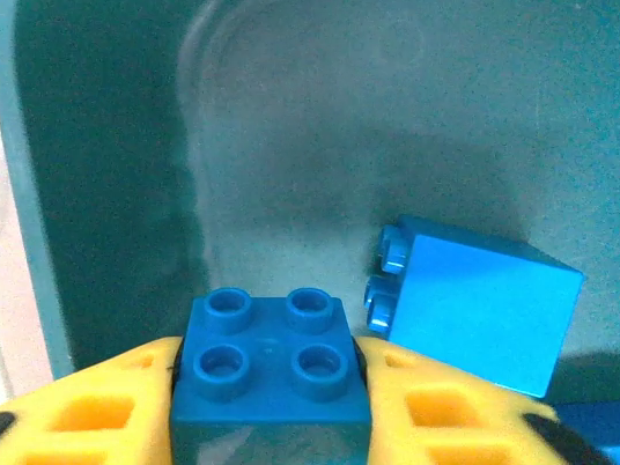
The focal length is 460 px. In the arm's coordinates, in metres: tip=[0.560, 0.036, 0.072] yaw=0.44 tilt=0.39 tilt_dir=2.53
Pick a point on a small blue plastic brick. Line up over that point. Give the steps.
Small blue plastic brick: at (273, 367)
Where the gripper would land: (270, 364)
Error right in the picture ≈ 0.003 m
Error up in the picture ≈ 0.005 m
Picture right, in the arm's axes = (cos(yaw), sin(yaw)) = (cos(0.44), sin(0.44)) = (0.905, 0.426)
Picture up, in the arm's axes = (-sin(yaw), cos(yaw)) = (-0.426, 0.905)
Move = error right * picture right + error up * picture up = 0.003 * (0.905, 0.426) + 0.005 * (-0.426, 0.905) = (0.001, 0.006) m
Goal = tip + move = (0.560, 0.036) + (0.001, 0.006) = (0.561, 0.042) m
Length of the move = sqrt(0.001^2 + 0.006^2) = 0.006 m
Already lined up (within 0.02 m)? 0.006 < 0.02, so yes
